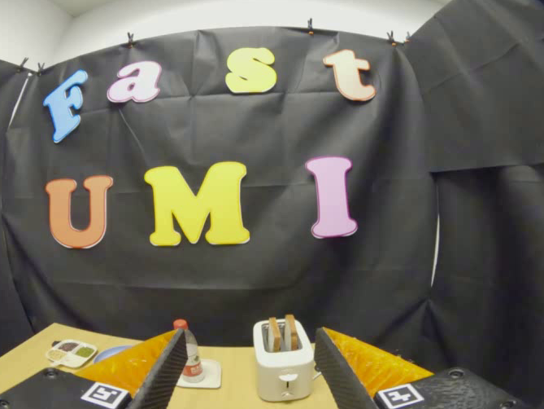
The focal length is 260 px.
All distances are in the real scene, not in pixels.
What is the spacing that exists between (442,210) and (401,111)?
45.1 cm

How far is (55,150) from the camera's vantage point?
794mm

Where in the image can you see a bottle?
(191, 352)

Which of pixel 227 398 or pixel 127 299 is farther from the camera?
pixel 127 299

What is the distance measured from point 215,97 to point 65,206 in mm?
753

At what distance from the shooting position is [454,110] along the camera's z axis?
66.7 centimetres

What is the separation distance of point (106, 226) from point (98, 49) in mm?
1019

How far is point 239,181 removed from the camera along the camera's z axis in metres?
0.86

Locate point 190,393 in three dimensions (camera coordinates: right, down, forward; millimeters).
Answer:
(-195, 538, 462)

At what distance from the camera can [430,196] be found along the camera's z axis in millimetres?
821

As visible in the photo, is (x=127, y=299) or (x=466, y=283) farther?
(x=127, y=299)

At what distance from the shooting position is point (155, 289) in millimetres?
806

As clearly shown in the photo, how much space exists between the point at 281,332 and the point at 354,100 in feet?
3.03

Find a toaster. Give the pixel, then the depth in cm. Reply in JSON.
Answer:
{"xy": [284, 371], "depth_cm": 42.2}

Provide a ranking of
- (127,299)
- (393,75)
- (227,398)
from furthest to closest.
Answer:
1. (393,75)
2. (127,299)
3. (227,398)

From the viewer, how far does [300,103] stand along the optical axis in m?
0.89

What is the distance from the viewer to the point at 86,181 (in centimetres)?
80.6

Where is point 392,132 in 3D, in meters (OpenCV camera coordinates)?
(0.450, -0.310, 0.870)

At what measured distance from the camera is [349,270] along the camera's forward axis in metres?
0.89
